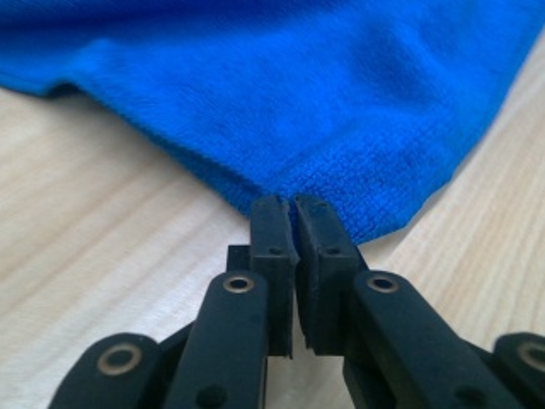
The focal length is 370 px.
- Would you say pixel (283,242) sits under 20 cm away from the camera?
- Yes.
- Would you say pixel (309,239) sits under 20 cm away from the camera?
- Yes.
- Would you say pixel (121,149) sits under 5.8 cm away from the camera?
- No.
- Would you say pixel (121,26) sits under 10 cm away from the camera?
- No.
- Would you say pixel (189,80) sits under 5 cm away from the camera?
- No.
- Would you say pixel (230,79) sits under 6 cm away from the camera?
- No.
